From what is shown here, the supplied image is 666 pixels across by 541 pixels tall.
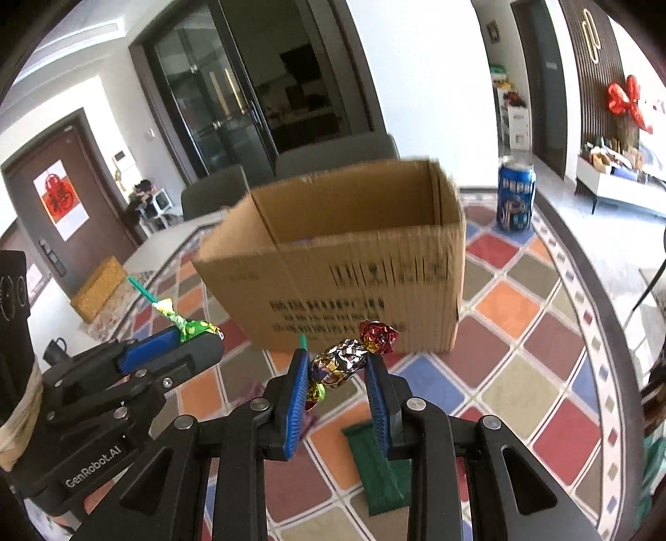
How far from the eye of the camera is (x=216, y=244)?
243 millimetres

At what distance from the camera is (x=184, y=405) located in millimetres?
274

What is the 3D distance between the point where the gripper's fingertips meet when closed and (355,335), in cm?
11.0

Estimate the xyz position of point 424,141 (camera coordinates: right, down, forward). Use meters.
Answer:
(0.451, -0.747, 1.114)

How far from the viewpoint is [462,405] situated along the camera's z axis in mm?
196

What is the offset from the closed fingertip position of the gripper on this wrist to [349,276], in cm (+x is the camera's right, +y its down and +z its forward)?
(0.8, -4.4, 5.2)

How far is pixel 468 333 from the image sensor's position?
0.247 m

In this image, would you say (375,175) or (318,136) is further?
(318,136)

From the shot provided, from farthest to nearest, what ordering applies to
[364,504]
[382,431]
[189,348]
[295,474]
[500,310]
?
[500,310] → [295,474] → [364,504] → [189,348] → [382,431]

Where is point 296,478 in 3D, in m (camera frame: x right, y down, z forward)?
(-0.037, 0.177, 0.186)

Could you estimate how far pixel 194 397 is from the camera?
11.04 inches

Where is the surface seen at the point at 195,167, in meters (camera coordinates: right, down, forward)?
(-1.104, -0.930, 1.639)

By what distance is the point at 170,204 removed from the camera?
181.6 cm

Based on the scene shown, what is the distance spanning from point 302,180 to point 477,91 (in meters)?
1.217

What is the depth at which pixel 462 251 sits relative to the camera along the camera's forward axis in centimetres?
15.2

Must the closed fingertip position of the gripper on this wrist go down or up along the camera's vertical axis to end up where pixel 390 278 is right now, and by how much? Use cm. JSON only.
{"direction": "up", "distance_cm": 4.2}

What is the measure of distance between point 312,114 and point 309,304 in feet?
11.122

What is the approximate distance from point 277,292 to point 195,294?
1.108ft

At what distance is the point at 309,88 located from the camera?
2639mm

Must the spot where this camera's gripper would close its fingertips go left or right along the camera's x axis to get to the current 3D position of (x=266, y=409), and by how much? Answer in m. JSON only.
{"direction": "left", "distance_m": 0.024}

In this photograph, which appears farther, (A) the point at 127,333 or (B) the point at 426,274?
(A) the point at 127,333

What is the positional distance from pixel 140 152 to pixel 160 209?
0.585m

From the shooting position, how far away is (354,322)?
0.729ft

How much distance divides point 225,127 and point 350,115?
2.786 ft

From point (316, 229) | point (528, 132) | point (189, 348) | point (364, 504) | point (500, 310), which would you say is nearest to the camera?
point (189, 348)

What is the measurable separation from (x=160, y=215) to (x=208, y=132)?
2.639ft

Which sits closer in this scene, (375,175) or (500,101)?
(375,175)
